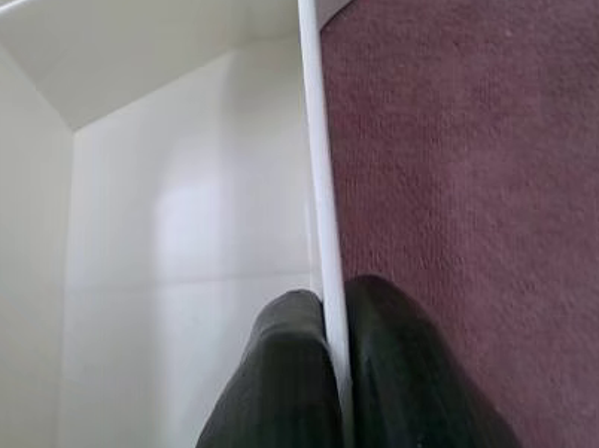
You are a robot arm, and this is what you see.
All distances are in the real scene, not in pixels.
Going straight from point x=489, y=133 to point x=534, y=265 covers 3.4 cm.
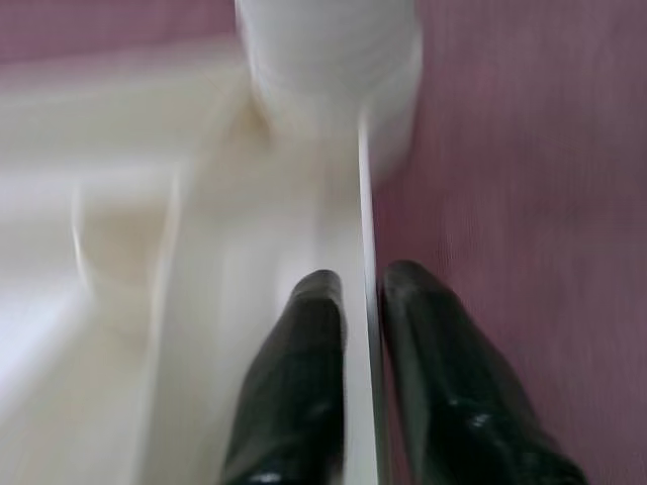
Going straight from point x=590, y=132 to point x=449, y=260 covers 6.8 cm.
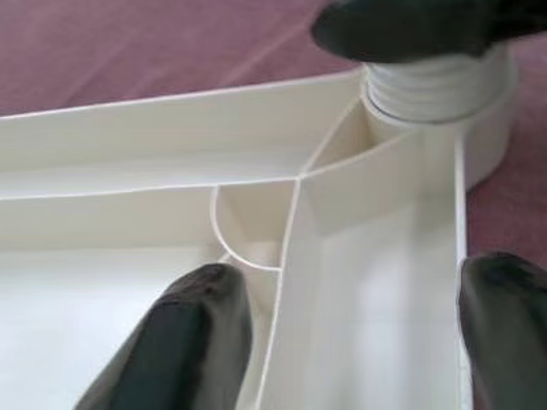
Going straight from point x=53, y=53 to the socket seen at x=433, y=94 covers 33.4 cm.
